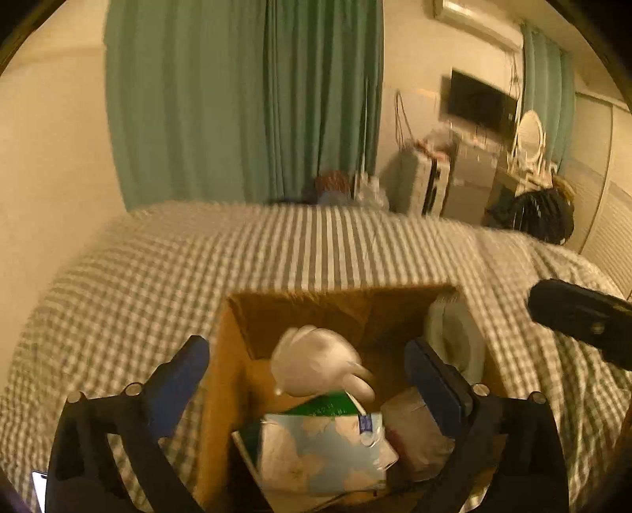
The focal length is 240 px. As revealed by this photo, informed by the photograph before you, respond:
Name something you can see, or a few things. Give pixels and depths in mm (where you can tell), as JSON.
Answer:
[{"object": "checked bedspread", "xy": [356, 245], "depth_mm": 389}, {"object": "blue-white packet", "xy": [320, 446], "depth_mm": 115}, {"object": "TV", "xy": [478, 103], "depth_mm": 1244}, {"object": "wall", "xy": [47, 158]}, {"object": "brown cardboard box", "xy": [237, 347], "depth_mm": 202}, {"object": "white plush toy", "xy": [316, 363], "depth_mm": 167}]

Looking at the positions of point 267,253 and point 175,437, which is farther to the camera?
point 267,253

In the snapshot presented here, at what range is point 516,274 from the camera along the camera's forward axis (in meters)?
0.325

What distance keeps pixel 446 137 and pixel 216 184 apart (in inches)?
65.54

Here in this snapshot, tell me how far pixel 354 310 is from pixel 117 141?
2.164 ft

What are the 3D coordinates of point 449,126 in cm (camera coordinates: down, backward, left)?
(-116.9, -147.3, -116.2)

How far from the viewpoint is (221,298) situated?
310mm

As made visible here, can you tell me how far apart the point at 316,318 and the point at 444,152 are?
6.040 feet

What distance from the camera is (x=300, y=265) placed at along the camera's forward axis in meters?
0.356

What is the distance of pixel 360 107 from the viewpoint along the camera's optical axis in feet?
5.286

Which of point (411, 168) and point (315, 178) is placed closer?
point (411, 168)

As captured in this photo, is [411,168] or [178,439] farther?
[411,168]

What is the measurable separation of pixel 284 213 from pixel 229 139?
878 millimetres

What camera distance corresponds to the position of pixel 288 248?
384 millimetres

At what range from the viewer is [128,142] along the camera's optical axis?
465 mm

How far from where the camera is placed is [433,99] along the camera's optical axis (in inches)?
54.56

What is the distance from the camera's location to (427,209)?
155.8cm

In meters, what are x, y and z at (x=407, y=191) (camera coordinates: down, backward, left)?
(-0.579, -1.614, -0.741)
